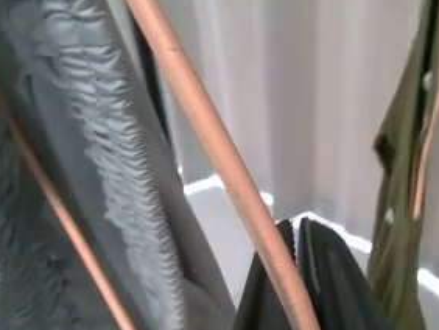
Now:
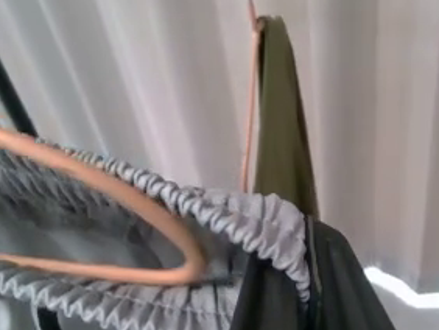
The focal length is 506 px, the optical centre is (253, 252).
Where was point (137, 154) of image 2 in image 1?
hidden
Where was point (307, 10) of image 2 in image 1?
[409, 0]
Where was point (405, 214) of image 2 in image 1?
out of view
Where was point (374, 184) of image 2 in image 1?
out of view
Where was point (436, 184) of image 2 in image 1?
out of view
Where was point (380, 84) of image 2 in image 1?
out of view
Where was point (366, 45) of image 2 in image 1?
out of view
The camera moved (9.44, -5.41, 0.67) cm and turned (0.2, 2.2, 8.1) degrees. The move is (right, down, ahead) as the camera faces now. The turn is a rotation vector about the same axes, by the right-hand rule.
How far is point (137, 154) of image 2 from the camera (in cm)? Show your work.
Match in image 1: hidden, so can't triangulate
Depth ≈ 162.9 cm
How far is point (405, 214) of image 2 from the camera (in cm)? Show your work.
Match in image 1: out of view, so can't triangulate
Depth ≈ 126.2 cm
